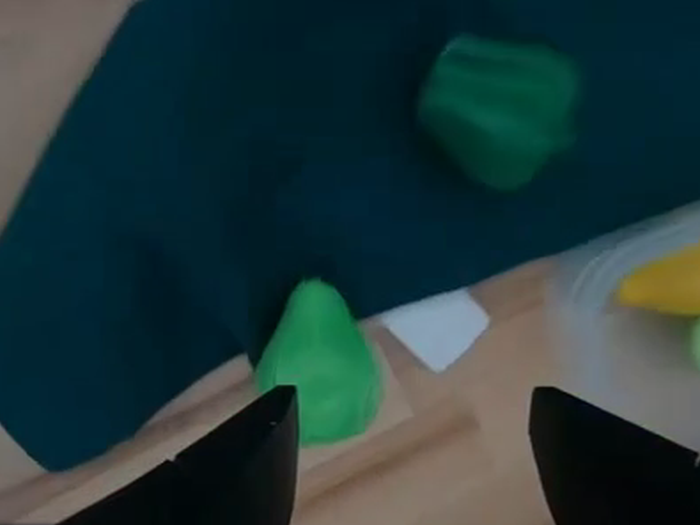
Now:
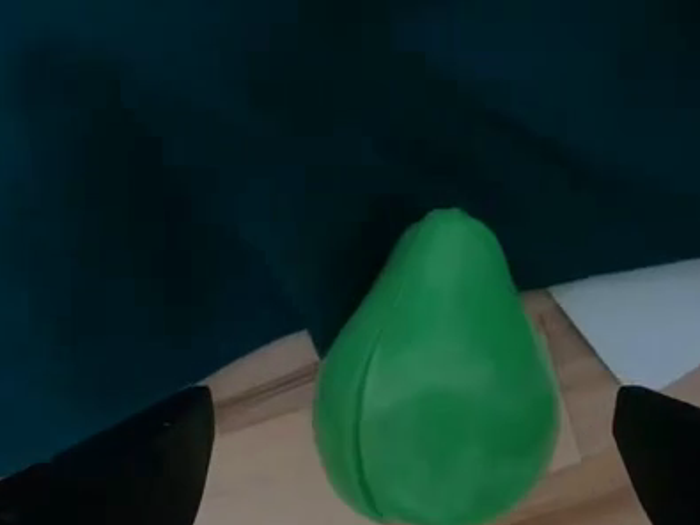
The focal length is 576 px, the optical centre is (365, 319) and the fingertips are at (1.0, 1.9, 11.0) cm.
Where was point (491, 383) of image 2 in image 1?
[342, 366]
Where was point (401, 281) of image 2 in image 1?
[292, 319]
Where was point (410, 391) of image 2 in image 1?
[304, 378]
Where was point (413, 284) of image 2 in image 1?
[299, 321]
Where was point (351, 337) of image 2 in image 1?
[269, 354]
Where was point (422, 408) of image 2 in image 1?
[312, 387]
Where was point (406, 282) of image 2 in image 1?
[295, 320]
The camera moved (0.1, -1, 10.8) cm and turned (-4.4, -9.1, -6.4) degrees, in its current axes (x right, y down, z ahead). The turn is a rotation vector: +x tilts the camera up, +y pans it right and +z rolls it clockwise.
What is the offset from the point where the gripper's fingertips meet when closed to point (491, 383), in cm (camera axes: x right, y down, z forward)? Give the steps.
Same point in image 1: (342, 366)
Lens distortion: small
With the camera's turn undone = (342, 366) rotated by (4.4, 9.1, 6.4) degrees = (431, 324)
Disparity in x = 431 − 491 = -60 px
Pixels from centre = 431 − 365 = 66 px
Depth = (focal length × move right − pixels from centre × move ahead) / disparity = (576 × 0.1 − 66 × 10.8) / (-60) = (57.6 − 712.8) / (-60) = -655.2 / (-60) = 10.9 cm
Right of the camera = (x − centre x) × depth / focal length = (491 − 365) × 10.9 / 576 = 2.4 cm
Down from the camera = (y − centre y) × depth / focal length = (383 − 319) × 10.9 / 576 = 1.2 cm
Offset = (right, down, depth) − fingertips = (2.4, 1.2, 10.9) − (1.0, 1.9, 11.0) = (1.4, -0.7, -0.1) cm
Would the fingertips close on that exact spot? yes
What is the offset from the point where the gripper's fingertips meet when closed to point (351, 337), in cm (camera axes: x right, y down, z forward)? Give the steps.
Same point in image 1: (269, 354)
Lens distortion: small, but the point shifts too little to triangulate reliably
Estimated depth ≈ 10.9 cm
Right of the camera = (x − centre x) × depth / focal length = (351 − 365) × 10.9 / 576 = -0.3 cm
Down from the camera = (y − centre y) × depth / focal length = (337 − 319) × 10.9 / 576 = 0.3 cm
Offset = (right, down, depth) − fingertips = (-0.3, 0.3, 10.9) − (1.0, 1.9, 11.0) = (-1.3, -1.6, -0.1) cm
Would the fingertips close on that exact spot? maybe
